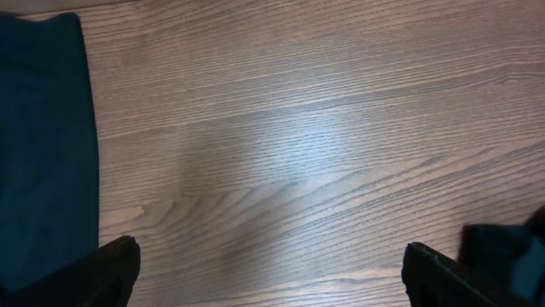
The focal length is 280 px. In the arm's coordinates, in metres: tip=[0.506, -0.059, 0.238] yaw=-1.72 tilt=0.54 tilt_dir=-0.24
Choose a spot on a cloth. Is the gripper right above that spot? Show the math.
Cloth: pixel (48, 130)
Where the gripper would land: (262, 198)
Gap right in the picture ≈ -0.252 m
Gap up in the picture ≈ 0.078 m
Picture right, in the arm's axes = (cos(yaw), sin(yaw)) = (cos(-1.72), sin(-1.72)) = (-0.149, -0.989)
Picture up, in the arm's axes = (-sin(yaw), cos(yaw)) = (0.989, -0.149)
Move = gap right × picture right + gap up × picture up = -0.252 × (-0.149, -0.989) + 0.078 × (0.989, -0.149) = (0.115, 0.238) m
New position = tip + move = (0.506, -0.059) + (0.115, 0.238) = (0.621, 0.179) m
Distance to move = √(0.115² + 0.238²) = 0.264 m
Lined up (within 0.02 m)? 0.264 ≥ 0.02, so no
